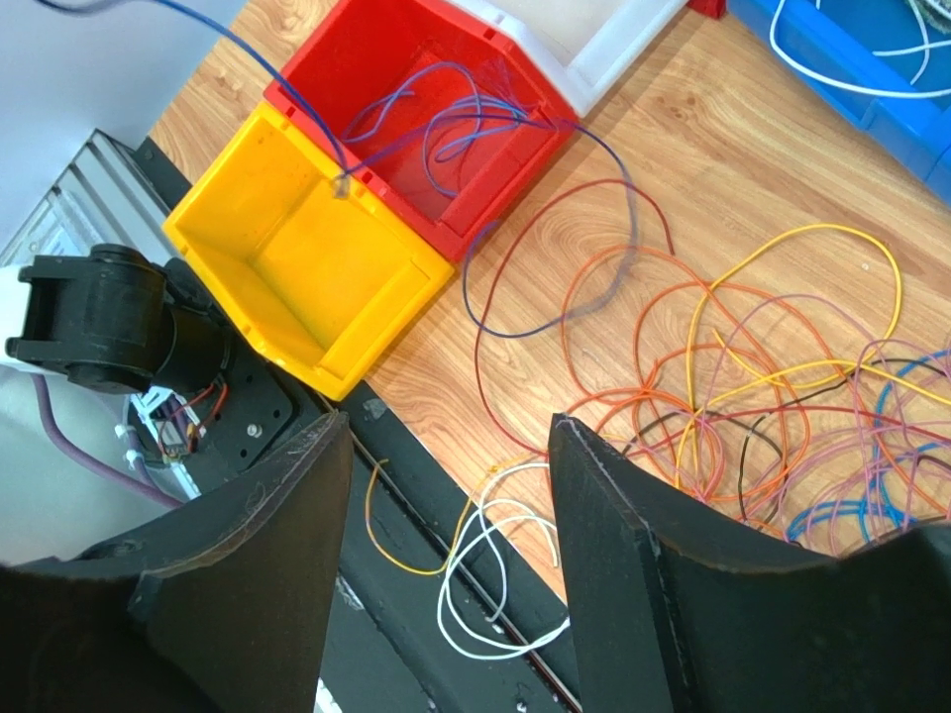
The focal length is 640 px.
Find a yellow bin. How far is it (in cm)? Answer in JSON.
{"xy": [310, 260], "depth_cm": 49.9}
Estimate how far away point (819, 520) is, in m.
0.324
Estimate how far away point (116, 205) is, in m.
0.612
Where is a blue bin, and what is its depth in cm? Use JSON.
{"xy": [834, 36], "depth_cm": 31.4}
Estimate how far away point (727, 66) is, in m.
0.396
